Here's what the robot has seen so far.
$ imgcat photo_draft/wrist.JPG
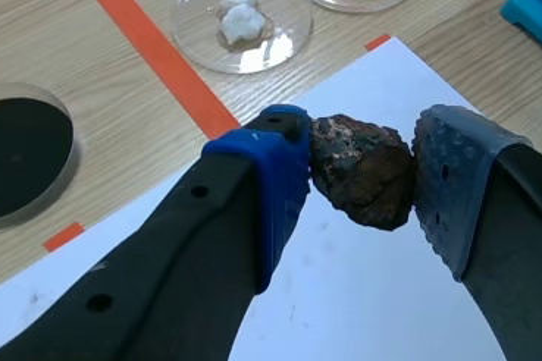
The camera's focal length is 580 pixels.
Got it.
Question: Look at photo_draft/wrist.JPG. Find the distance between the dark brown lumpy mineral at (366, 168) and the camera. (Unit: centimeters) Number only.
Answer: 13.6

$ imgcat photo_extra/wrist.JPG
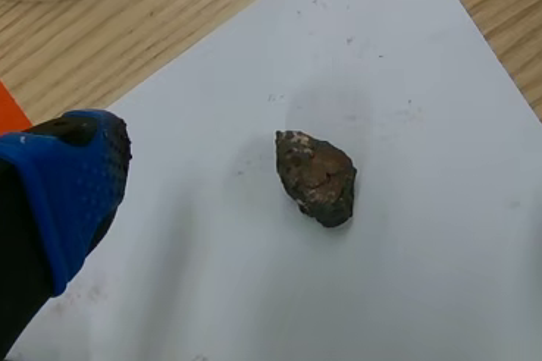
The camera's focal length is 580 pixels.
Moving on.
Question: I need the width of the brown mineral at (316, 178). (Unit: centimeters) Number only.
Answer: 1.9

